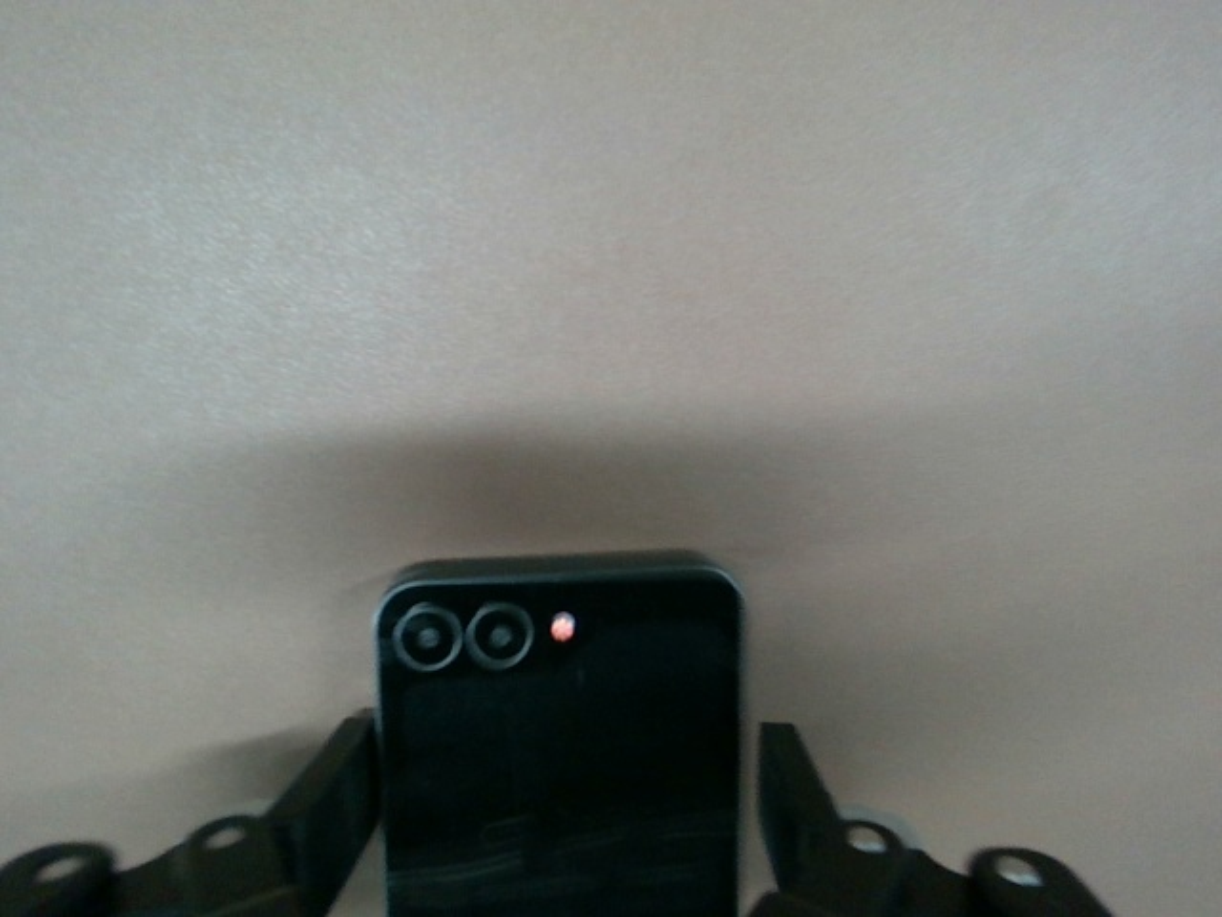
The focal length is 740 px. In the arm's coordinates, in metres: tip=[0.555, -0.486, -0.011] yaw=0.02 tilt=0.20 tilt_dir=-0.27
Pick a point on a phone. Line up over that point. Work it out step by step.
Phone: at (562, 717)
Where the gripper would land: (570, 746)
Offset right in the image ≈ -0.005 m
Offset up in the image ≈ 0.020 m
Image right, in the arm's axes = (cos(yaw), sin(yaw)) = (cos(0.02), sin(0.02)) = (1.000, 0.020)
Image up, in the arm's axes = (-sin(yaw), cos(yaw)) = (-0.020, 1.000)
Move = offset right × image right + offset up × image up = -0.005 × (1.000, 0.020) + 0.020 × (-0.020, 1.000) = (-0.005, 0.020) m
Target = tip + move = (0.555, -0.486) + (-0.005, 0.020) = (0.550, -0.466) m
Distance to move = √((-0.005)² + 0.020²) = 0.021 m
Already lined up (within 0.02 m)? 0.021 ≥ 0.02, so no
